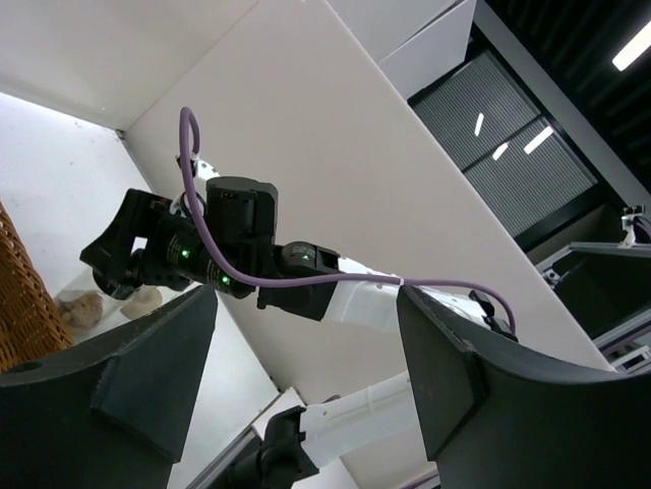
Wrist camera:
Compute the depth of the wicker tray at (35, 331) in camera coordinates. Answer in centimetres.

Around 42 cm

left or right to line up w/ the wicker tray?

Left

